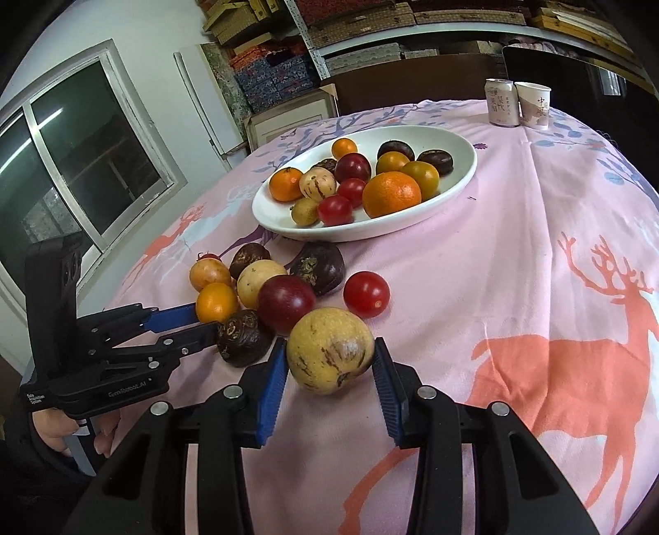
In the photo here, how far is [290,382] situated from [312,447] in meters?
0.04

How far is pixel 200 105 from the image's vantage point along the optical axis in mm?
1100

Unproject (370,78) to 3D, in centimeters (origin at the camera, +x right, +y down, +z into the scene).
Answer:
(19.2, -98.6, 93.8)

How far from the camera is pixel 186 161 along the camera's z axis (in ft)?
3.81

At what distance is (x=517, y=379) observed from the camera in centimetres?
9.6

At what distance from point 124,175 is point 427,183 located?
1503 millimetres

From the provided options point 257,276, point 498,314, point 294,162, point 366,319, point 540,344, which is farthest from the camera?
point 294,162

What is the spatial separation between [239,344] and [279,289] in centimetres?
4.6

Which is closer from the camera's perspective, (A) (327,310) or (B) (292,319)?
(A) (327,310)

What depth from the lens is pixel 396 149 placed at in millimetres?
234

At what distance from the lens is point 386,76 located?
0.90 metres

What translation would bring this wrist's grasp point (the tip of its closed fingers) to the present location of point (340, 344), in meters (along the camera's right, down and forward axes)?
(0.003, -0.010, -0.026)

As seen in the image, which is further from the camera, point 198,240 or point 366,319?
point 198,240

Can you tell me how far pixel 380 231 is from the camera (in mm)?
183

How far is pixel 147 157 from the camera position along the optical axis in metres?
1.02

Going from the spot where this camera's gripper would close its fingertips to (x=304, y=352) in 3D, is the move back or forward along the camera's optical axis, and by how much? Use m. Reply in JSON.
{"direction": "back", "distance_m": 0.025}

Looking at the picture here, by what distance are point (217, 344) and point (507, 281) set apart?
202 mm

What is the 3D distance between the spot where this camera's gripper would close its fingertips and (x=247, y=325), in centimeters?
6.9

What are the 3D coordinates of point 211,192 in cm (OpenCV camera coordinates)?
(-26.9, -19.7, 50.0)

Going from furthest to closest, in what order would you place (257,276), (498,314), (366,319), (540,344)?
(257,276), (366,319), (498,314), (540,344)

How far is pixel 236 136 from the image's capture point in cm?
138.5

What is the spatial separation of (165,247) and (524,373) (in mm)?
501

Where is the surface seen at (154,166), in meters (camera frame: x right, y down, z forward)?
(-1.002, -0.646, 1.067)

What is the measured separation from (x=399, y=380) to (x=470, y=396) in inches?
2.06

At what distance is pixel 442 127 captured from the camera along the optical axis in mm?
367

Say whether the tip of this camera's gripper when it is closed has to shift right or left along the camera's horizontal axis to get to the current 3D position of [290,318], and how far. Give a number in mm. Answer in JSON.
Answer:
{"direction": "left", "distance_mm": 26}

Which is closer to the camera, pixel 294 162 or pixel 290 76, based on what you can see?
pixel 294 162
